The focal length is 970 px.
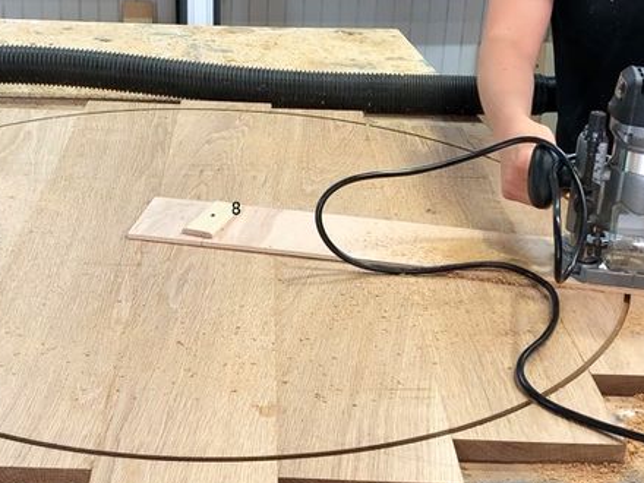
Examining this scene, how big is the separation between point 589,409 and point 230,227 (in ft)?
1.76

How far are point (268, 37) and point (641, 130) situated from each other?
4.60 feet

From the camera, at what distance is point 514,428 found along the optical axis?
96cm

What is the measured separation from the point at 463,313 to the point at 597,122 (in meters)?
0.26

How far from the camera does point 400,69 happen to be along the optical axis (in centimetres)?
215

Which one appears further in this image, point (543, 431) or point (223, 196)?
point (223, 196)

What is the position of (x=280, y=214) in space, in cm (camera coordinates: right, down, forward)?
(-6, -4, 137)

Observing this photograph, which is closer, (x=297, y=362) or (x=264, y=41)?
(x=297, y=362)

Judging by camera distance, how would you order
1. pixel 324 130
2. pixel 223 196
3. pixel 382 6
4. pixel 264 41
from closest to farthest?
pixel 223 196 → pixel 324 130 → pixel 264 41 → pixel 382 6

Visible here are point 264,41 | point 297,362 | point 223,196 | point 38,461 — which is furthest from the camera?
point 264,41

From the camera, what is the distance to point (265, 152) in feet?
5.33

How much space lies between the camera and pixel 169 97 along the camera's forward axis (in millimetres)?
1903

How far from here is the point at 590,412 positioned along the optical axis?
3.24 feet

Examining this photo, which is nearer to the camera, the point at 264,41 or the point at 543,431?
the point at 543,431

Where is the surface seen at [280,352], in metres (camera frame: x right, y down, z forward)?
(-0.05, 0.12, 1.05)

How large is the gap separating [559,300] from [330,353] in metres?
0.31

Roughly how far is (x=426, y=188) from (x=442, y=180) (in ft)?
0.16

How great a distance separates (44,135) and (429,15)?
2.66m

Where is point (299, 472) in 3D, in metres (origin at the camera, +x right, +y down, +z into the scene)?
(-0.02, 0.20, 0.87)

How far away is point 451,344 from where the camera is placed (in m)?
1.09

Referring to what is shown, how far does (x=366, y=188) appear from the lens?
150cm

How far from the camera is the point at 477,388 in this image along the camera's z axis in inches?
39.8

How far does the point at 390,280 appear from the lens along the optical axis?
1.22 m
